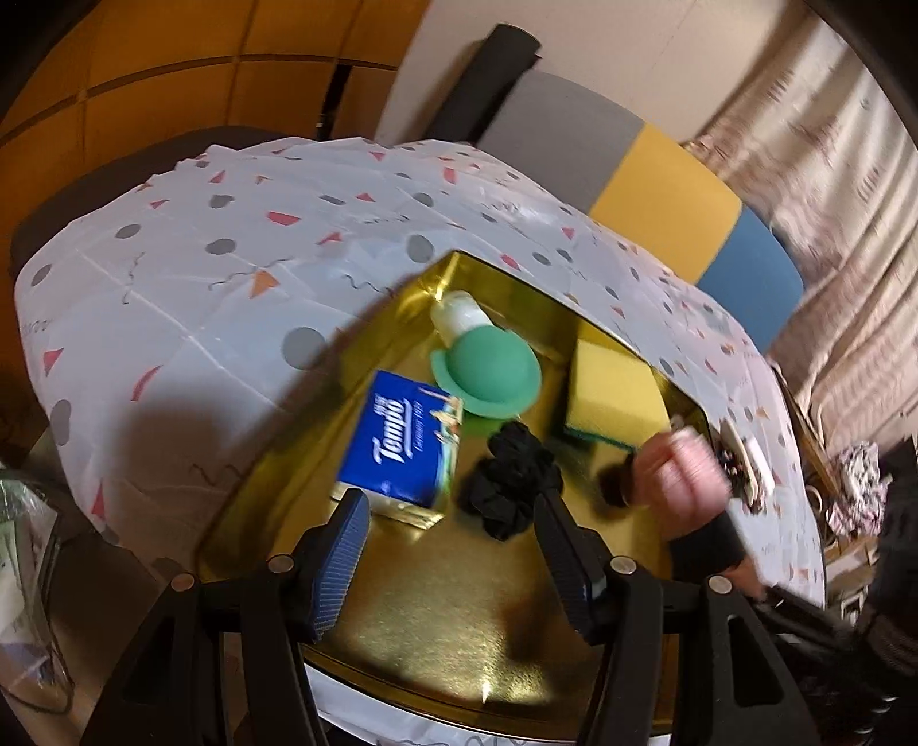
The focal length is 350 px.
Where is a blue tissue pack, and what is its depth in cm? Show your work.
Location: (402, 448)
Edges: (357, 423), (453, 458)
Apparent size = √((453 − 357)² + (458 − 423)²) = 102 px
True size ≈ 5.1 cm
Depth = focal length × true size / apparent size = 350 × 5.1 / 102 = 17.5 cm
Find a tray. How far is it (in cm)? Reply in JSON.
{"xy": [436, 632], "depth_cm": 14.6}
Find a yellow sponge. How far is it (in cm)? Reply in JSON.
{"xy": [614, 391], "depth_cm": 22.5}
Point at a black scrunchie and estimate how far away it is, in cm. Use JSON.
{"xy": [511, 482], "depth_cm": 17.7}
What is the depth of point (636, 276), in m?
0.588
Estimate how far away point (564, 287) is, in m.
0.406
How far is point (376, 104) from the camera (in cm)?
96.9
